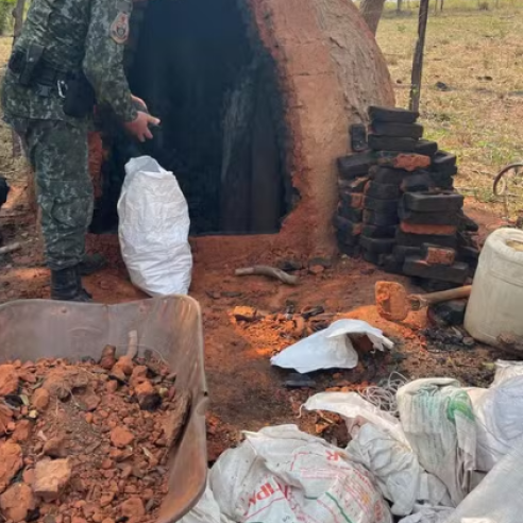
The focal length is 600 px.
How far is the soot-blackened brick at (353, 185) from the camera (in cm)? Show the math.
Edges: (338, 182), (368, 181)
True span ≈ 20.1 cm
Span in pixels = √((368 − 338)² + (182 − 181)²) = 30 px
Depth = focal length × true span / span in pixels = 600 × 20.1 / 30 = 402.0 cm
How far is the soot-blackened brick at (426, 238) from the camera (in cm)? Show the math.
Edges: (395, 236), (456, 243)
True span ≈ 38.0 cm
Span in pixels = √((456 − 395)² + (243 − 236)²) = 61 px
Depth = focal length × true span / span in pixels = 600 × 38.0 / 61 = 373.8 cm
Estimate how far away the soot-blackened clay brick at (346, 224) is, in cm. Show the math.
Edges: (334, 222), (360, 231)
True span ≈ 18.8 cm
Span in pixels = √((360 − 334)² + (231 − 222)²) = 28 px
Depth = focal length × true span / span in pixels = 600 × 18.8 / 28 = 402.9 cm
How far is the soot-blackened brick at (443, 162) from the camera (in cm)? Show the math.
Edges: (431, 163), (456, 163)
True span ≈ 16.1 cm
Span in pixels = 456 − 431 = 25 px
Depth = focal length × true span / span in pixels = 600 × 16.1 / 25 = 386.4 cm
